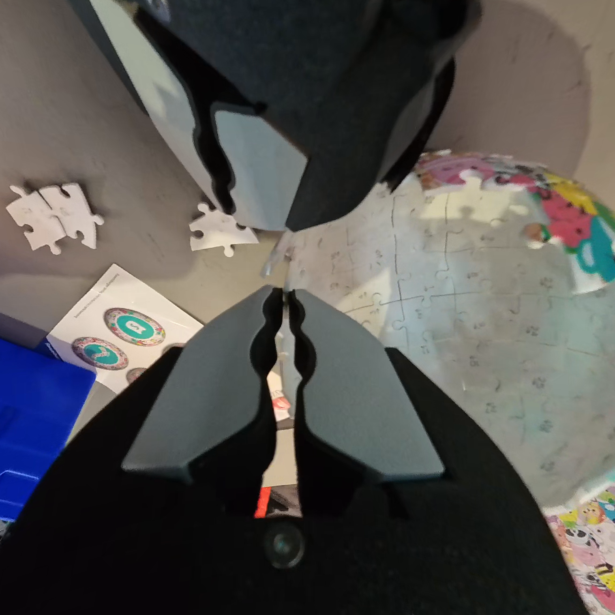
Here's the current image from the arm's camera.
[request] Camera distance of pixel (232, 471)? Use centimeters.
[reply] 6.5
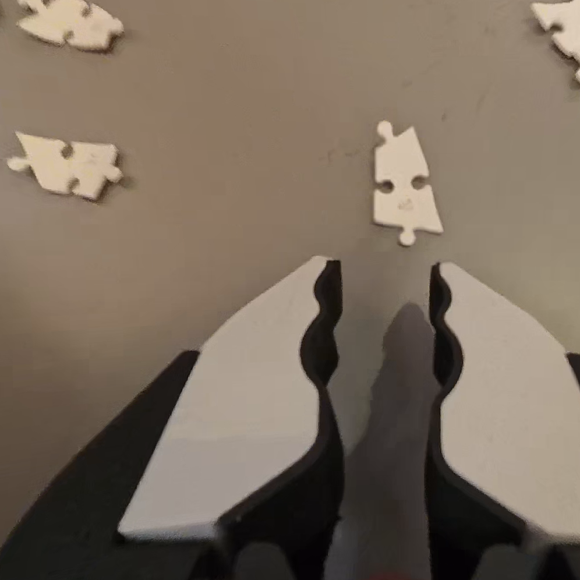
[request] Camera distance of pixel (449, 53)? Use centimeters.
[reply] 18.5
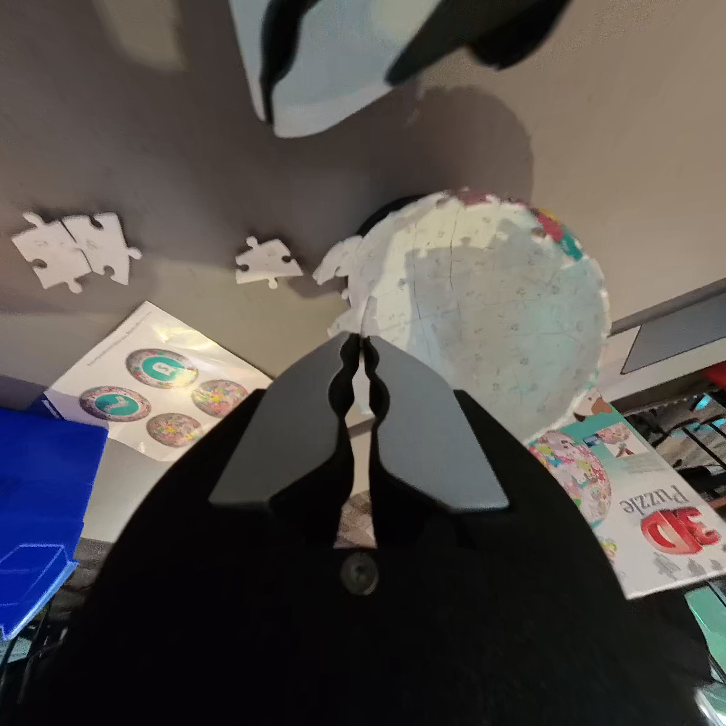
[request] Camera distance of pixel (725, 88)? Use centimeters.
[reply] 16.9
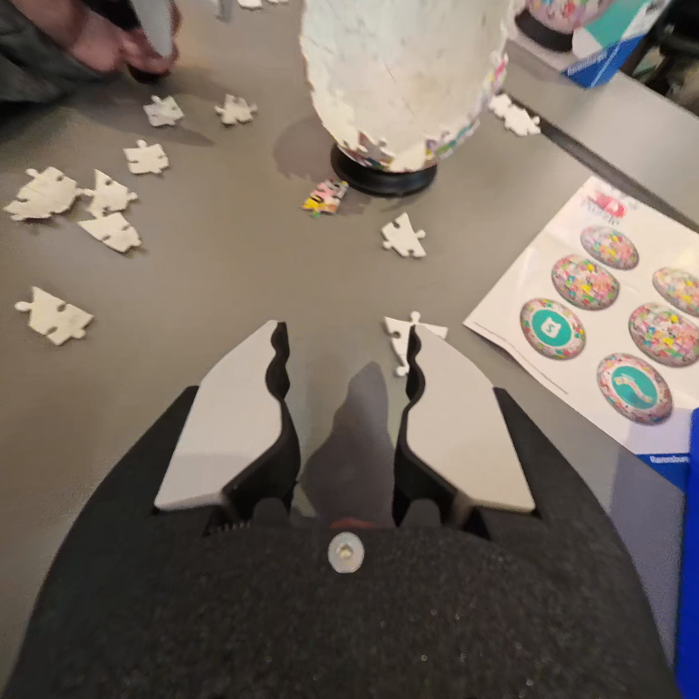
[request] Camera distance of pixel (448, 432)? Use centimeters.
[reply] 7.6
